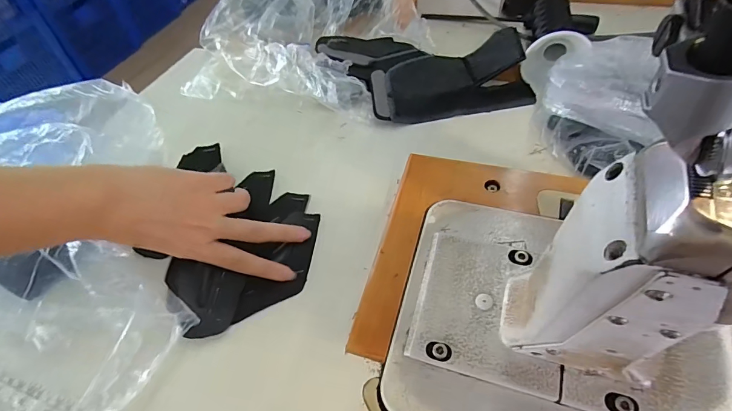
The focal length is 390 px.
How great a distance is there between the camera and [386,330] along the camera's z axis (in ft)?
0.967

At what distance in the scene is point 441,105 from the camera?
1.557 ft

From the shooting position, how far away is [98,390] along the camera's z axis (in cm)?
27.4

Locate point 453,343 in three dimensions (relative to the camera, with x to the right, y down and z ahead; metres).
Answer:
(0.061, 0.096, 0.272)

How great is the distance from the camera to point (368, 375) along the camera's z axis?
28.1 cm

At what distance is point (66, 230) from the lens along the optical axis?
0.805 feet

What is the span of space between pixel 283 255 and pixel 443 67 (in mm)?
327

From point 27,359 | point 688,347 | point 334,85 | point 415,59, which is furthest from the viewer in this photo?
point 415,59

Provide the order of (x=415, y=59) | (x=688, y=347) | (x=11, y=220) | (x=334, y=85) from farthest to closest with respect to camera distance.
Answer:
(x=415, y=59) → (x=334, y=85) → (x=688, y=347) → (x=11, y=220)

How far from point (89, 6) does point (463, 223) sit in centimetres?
248.7

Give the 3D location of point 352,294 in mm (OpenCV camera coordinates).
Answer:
(-11, 73, 322)

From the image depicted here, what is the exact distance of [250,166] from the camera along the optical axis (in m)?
0.424

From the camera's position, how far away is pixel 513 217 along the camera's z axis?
0.325 metres

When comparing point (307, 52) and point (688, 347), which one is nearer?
point (688, 347)

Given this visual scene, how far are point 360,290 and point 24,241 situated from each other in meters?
0.222

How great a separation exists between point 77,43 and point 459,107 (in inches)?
91.60

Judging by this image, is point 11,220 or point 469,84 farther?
point 469,84

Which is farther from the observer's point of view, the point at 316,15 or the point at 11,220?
the point at 316,15

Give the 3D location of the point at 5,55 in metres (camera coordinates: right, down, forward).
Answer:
(-1.577, -0.655, 1.717)

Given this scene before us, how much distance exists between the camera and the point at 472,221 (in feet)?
1.080

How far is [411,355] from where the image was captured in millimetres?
273

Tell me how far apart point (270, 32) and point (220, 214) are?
14.37 inches

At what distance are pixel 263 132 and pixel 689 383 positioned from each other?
0.438 m
